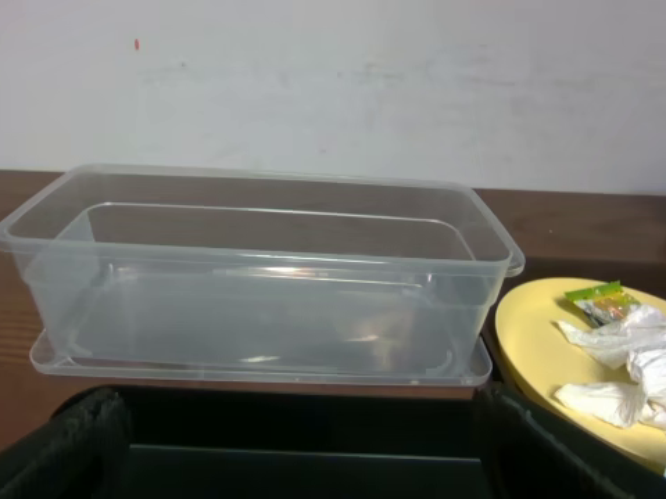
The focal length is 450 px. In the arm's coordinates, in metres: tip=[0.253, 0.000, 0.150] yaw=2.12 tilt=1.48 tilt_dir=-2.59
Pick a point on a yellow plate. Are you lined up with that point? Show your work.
Yellow plate: at (550, 365)
Where the gripper would land if it went straight down: below the picture
Error right in the picture ≈ 0.195 m
Error up in the picture ≈ 0.173 m
Picture right, in the arm's axes = (cos(yaw), sin(yaw)) = (cos(2.12), sin(2.12)) = (-0.522, 0.853)
Picture up, in the arm's axes = (-sin(yaw), cos(yaw)) = (-0.853, -0.522)
Move = error right · picture right + error up · picture up = 0.195 · (-0.522, 0.853) + 0.173 · (-0.853, -0.522) = (-0.249, 0.076) m
Goal = tip + move = (0.253, 0.000) + (-0.249, 0.076) = (0.004, 0.076) m
Length of the move = √((-0.249)² + 0.076²) = 0.260 m
Lined up (within 0.02 m)? 0.260 ≥ 0.02, so no
